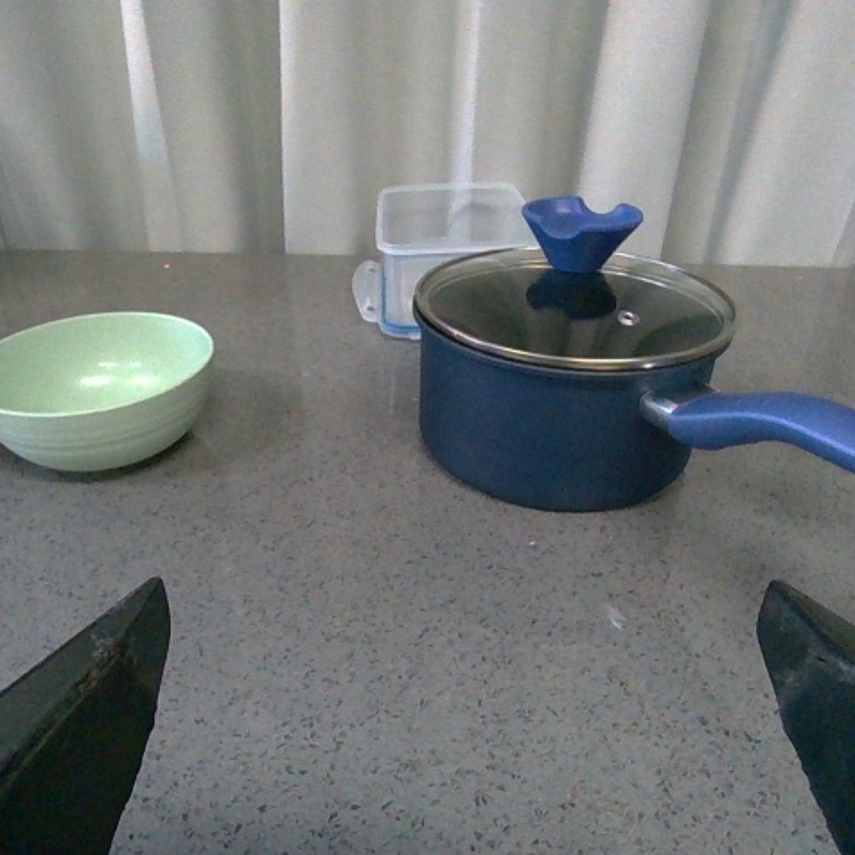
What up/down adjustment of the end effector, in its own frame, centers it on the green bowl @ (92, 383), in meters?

0.133 meters down

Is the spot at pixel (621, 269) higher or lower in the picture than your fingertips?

higher

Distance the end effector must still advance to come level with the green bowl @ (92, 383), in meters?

~0.344 meters

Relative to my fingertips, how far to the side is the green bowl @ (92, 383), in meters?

0.205 meters to the left

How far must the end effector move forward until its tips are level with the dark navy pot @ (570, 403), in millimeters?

~225 millimeters

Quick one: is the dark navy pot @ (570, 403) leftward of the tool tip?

no

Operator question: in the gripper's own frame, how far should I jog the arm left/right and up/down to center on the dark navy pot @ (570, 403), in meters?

0.075 meters to the right, then 0.085 meters down

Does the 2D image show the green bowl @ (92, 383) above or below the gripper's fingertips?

above

